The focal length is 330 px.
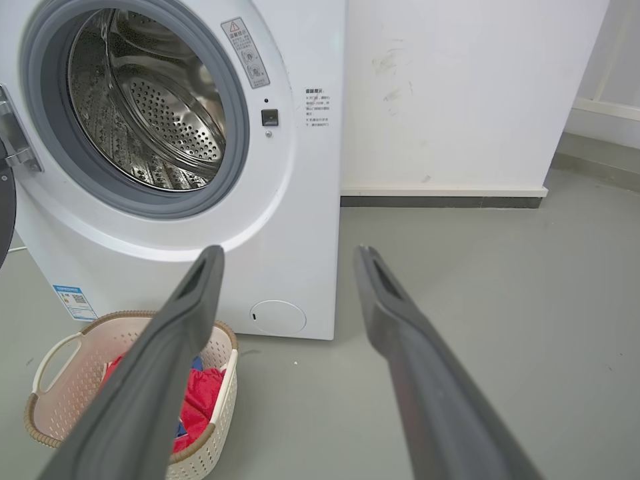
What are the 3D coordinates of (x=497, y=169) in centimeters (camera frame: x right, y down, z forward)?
(56.1, -22.6, 110.5)

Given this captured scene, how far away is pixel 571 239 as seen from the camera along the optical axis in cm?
103.6

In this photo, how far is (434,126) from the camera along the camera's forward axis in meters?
1.025

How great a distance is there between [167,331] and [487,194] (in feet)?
4.028

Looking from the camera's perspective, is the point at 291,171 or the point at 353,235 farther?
the point at 353,235

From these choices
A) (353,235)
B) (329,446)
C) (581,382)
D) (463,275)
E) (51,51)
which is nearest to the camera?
(51,51)

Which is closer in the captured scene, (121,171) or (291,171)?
(291,171)

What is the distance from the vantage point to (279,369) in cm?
67.5

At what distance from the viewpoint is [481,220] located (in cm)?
112.3

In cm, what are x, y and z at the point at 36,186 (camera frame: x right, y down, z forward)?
(-50.0, -9.5, 51.7)

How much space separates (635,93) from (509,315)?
1.100 m

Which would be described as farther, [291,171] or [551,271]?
[551,271]

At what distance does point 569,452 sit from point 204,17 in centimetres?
84.7

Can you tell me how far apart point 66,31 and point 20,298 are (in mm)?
795

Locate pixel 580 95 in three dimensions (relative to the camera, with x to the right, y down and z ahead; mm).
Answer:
(952, -533, 1269)

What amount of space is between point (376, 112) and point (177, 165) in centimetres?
60.7

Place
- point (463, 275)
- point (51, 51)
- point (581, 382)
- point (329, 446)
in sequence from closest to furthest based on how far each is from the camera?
point (51, 51) → point (329, 446) → point (581, 382) → point (463, 275)

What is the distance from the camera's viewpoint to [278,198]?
504mm

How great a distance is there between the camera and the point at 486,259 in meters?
0.966

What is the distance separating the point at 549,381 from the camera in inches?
26.27

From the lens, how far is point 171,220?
552 mm

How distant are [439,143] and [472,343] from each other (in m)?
0.615

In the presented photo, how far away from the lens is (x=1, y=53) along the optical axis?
0.399 metres
